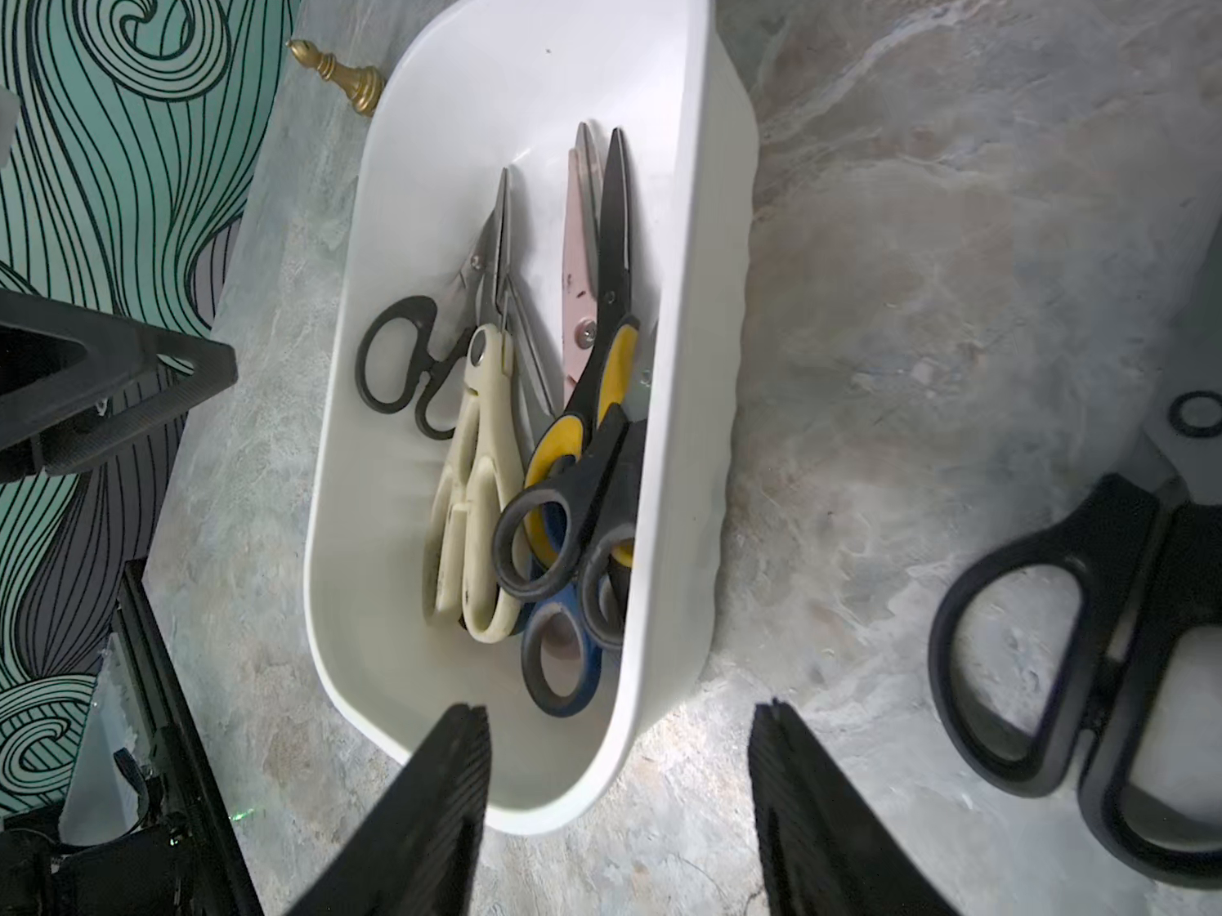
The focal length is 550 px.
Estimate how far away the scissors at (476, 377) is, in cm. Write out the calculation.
Real size ~ 16.5 cm
Edge pixels: (470, 633), (480, 230)
Apparent size = sqrt((480 - 470)**2 + (633 - 230)**2) = 403 px
Depth = focal length * real size / apparent size = 550 * 16.5 / 403 = 22.5 cm
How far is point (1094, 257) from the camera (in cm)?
13.7
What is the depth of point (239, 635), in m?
0.40
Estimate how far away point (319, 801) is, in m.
0.32
